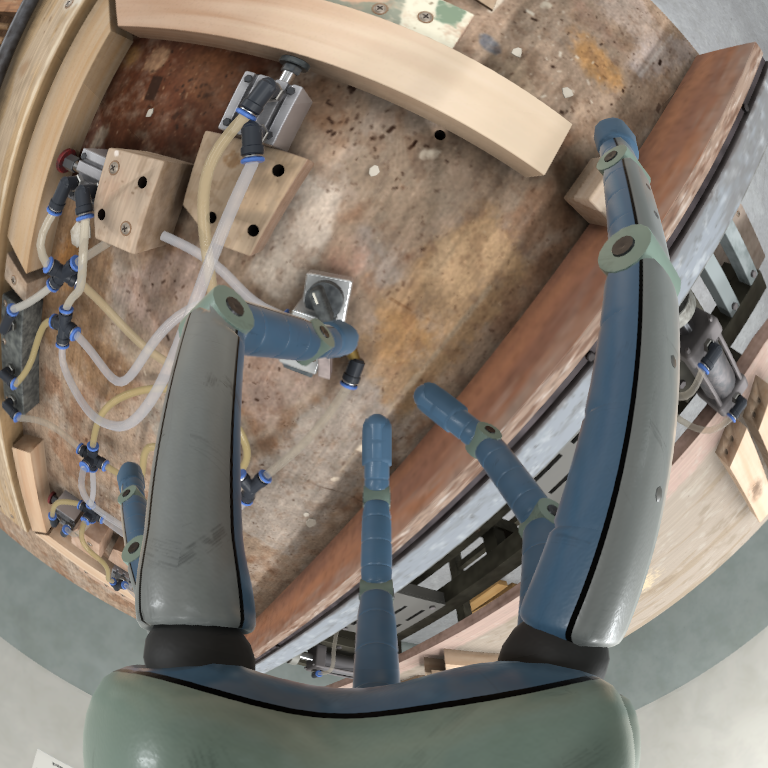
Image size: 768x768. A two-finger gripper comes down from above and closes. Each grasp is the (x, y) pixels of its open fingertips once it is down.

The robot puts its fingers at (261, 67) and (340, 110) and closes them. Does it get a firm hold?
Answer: No

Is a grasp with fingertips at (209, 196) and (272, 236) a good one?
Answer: No

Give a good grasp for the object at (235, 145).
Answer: [[235, 99], [310, 145]]

